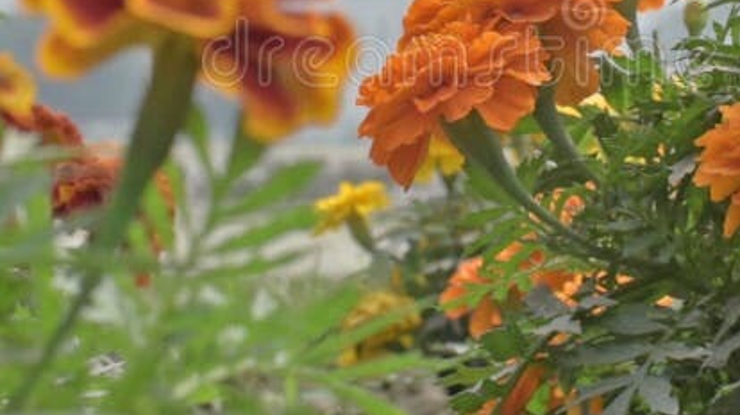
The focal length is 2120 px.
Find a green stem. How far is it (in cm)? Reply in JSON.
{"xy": [131, 185], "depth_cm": 42.5}
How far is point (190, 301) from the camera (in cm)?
43.6
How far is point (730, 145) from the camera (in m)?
0.770
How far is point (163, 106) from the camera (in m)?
0.425
